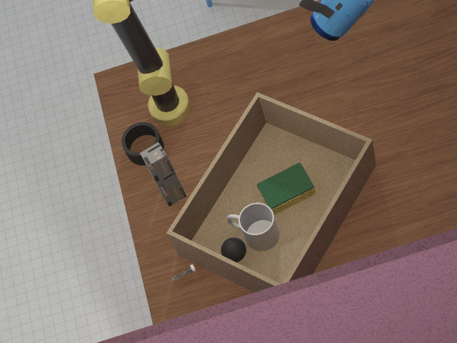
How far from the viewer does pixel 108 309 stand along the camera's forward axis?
3.31 meters

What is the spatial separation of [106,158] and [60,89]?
13.38 inches

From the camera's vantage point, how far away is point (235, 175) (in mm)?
2572

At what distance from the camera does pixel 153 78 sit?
8.212 feet

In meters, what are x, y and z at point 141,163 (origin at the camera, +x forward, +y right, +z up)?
(2.627, -0.209, 0.020)

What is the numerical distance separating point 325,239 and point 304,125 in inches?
11.19

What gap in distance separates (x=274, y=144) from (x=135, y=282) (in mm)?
937

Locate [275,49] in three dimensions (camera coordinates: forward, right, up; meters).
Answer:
(2.725, 0.118, 0.304)

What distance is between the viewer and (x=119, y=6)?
2265 mm

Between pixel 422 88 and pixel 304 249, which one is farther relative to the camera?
pixel 422 88

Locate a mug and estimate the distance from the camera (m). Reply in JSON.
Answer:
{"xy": [257, 226], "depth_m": 2.493}

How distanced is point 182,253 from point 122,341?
0.70 m

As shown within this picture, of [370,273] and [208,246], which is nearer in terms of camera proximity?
[370,273]

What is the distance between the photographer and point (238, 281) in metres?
2.42

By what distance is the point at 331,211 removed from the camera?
236.0 centimetres

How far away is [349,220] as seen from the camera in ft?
8.09

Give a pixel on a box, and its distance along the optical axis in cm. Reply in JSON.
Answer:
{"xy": [163, 174], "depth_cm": 244.9}

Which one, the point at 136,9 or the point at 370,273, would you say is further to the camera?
the point at 136,9

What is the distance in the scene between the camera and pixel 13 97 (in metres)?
3.76
